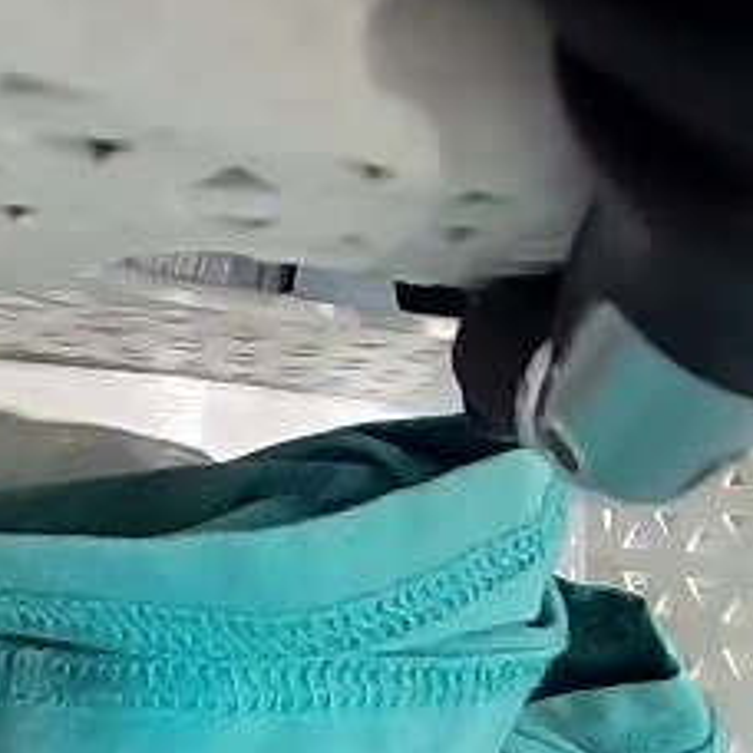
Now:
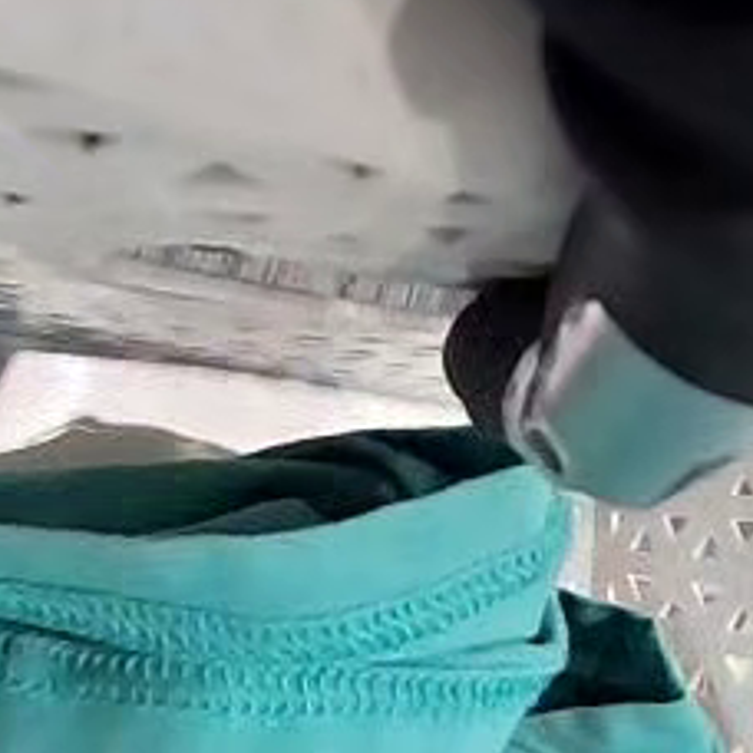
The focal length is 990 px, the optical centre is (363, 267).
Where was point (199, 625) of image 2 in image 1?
moved
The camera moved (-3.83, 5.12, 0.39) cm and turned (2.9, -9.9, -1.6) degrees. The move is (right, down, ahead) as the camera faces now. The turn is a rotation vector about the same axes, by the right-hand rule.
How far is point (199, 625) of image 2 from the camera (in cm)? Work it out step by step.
Same point in image 1: it moved, so can't triangulate
Depth by eye ≈ 10.6 cm
